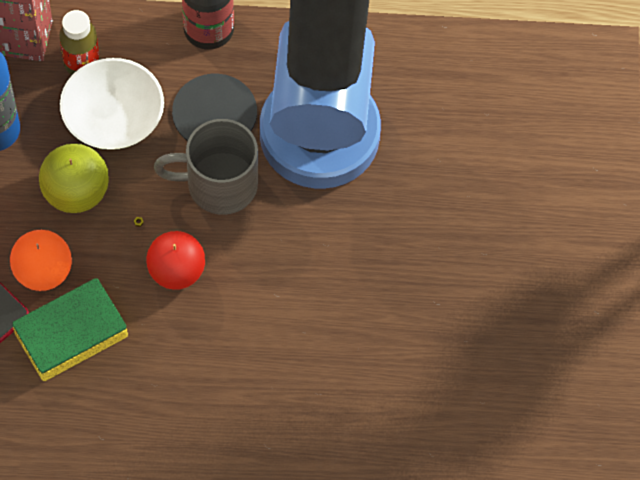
- Tell me the distance from the camera to the coaster at pixel (213, 103). Report lengths in feet.
- Roughly 8.1 ft.
- Where along the depth axis is the bottle at pixel (78, 41), counting from the camera, in feet?
- Estimated at 7.9 ft.
- For this image, determine the depth of the bowl at pixel (111, 103). Report lengths in feet.
- Close to 8.1 ft.
- how far away is the sponge at pixel (70, 329) from the camera in this shot
Report lengths in feet.
- Depth: 7.6 ft.
- Looking at this photo, what's the depth of the surface at (126, 140), in feet?
- I'd say 8.0 ft.
- So how far away from us is the surface at (6, 288) in this picture, in feet?
- The surface at (6, 288) sits about 7.7 ft away.
- Report the depth value at the surface at (331, 316). Report lengths in feet.
- Roughly 7.7 ft from the viewpoint.
- Guess how far the surface at (36, 3) is from the lens. Report lengths in feet.
- Close to 7.9 ft.
